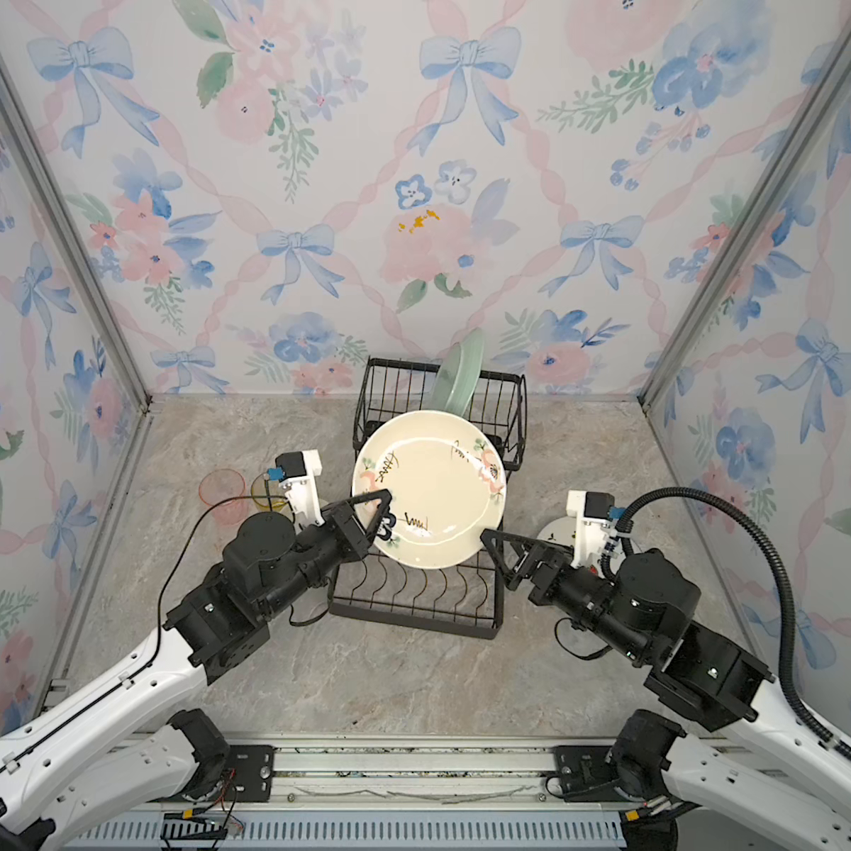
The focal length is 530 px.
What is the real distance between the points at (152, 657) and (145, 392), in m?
0.88
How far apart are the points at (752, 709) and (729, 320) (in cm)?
79.0
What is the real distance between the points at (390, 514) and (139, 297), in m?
0.73
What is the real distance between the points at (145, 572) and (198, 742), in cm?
38.5
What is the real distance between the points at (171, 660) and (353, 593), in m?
0.45
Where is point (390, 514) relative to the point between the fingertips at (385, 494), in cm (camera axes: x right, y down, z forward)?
0.6, 2.4, -0.7
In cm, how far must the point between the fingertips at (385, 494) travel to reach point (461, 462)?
10.7
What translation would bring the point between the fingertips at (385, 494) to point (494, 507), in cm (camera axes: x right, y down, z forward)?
14.0, 1.7, 0.4
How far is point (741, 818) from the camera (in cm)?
57.1
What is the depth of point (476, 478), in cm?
68.5
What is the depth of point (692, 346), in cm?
111.6
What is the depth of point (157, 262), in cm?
99.8
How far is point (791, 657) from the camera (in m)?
0.47
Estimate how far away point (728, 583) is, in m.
1.00
